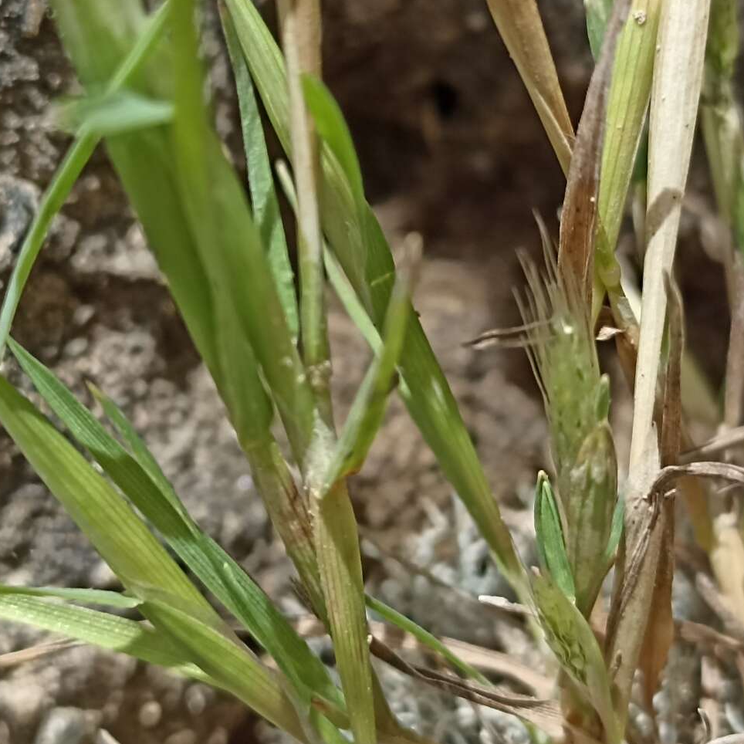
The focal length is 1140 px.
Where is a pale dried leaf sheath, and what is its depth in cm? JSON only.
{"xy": [591, 143], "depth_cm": 8.7}
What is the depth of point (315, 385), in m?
0.08
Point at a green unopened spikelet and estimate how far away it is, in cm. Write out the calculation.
Location: (574, 420)
Endpoints: (546, 236), (590, 606)
Span in pixels = √((590 - 546)² + (606 - 236)²) = 373 px
True span ≈ 2.9 cm
Depth = focal length × true span / span in pixels = 1140 × 2.9 / 373 = 8.9 cm
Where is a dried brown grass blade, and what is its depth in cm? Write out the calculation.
Location: (478, 693)
Endpoints: (373, 654), (563, 722)
Span in pixels = √((563 - 373)² + (722 - 654)²) = 202 px
True span ≈ 1.9 cm
Depth = focal length × true span / span in pixels = 1140 × 1.9 / 202 = 10.7 cm
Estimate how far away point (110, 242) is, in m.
0.13
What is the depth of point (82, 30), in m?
0.06
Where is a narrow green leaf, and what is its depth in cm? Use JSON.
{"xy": [377, 292], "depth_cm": 9.5}
